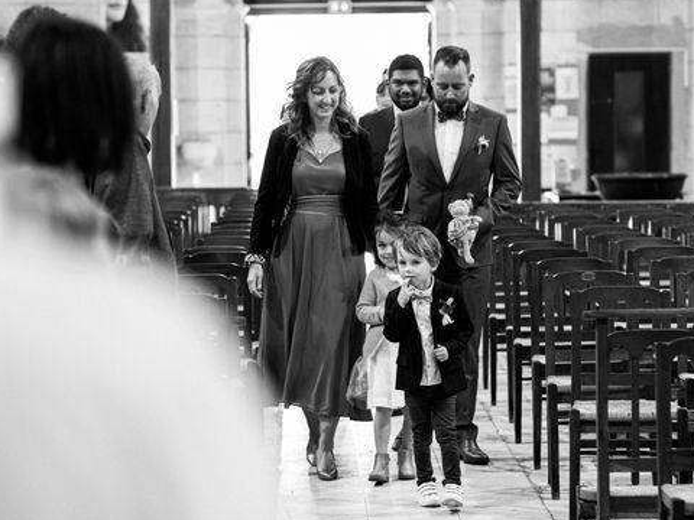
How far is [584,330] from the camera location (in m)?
9.77

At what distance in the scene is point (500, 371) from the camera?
41.4 feet

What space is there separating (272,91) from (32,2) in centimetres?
385

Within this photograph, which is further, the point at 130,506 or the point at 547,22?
the point at 547,22

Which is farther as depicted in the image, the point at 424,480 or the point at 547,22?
the point at 547,22

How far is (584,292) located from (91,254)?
6.30m

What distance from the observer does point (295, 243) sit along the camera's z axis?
8.45m

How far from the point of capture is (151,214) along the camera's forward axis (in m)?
5.75

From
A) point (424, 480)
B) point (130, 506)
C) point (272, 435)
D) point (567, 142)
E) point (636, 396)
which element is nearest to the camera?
point (130, 506)

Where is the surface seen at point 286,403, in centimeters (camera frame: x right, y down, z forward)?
(-28, 68, 844)

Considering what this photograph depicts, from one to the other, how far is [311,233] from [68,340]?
725 cm

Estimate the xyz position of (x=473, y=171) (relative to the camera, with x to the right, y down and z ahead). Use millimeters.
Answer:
(613, -431, 8622)

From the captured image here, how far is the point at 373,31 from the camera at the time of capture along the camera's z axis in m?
26.9

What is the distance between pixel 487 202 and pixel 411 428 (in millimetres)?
1302

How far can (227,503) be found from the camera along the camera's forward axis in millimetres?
1206

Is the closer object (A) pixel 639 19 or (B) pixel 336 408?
(B) pixel 336 408

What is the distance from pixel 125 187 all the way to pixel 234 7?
20161 millimetres

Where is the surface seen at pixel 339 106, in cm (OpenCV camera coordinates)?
(-4, -72, 837)

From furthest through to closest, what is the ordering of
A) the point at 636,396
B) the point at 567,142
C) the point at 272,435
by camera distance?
the point at 567,142 > the point at 272,435 > the point at 636,396

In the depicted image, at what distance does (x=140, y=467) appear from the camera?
45.8 inches

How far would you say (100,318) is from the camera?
1197mm

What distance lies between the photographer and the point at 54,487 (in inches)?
44.3

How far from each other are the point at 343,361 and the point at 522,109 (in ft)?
41.7
